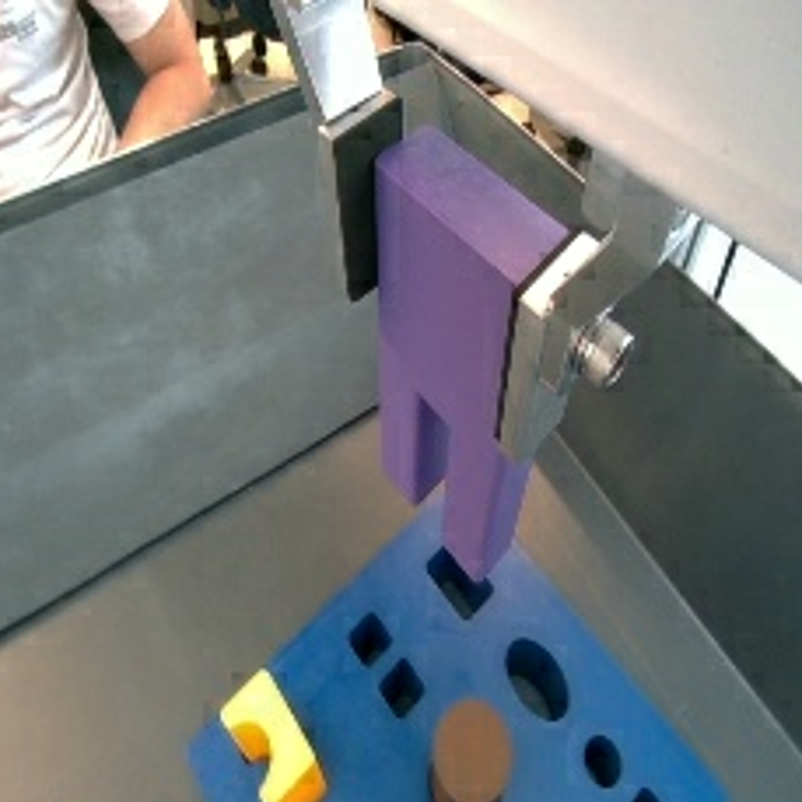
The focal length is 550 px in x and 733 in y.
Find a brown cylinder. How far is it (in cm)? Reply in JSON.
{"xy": [471, 744], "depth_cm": 28.0}
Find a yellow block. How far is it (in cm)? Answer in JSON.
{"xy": [257, 716], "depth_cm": 28.7}
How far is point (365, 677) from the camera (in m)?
0.347
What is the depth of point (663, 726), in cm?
33.2
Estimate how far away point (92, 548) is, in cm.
42.7
